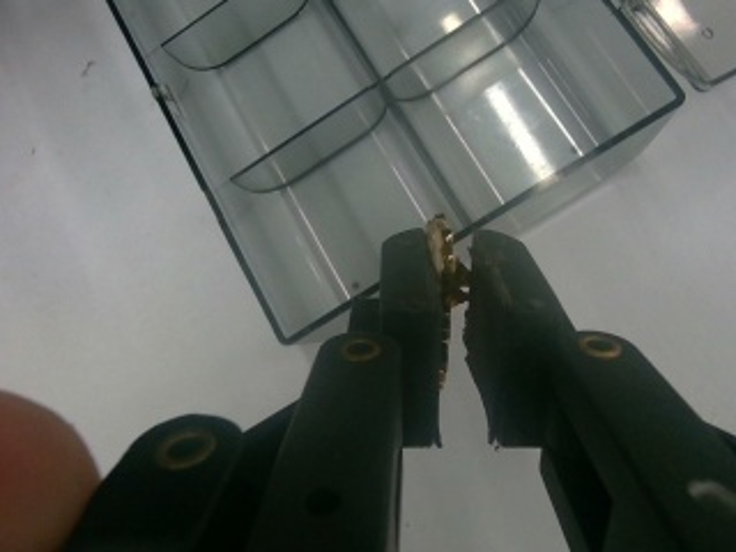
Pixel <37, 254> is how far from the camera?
That's 220 mm.
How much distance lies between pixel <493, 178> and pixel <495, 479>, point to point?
Around 101 mm.
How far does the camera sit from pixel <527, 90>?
Its depth is about 170 mm.
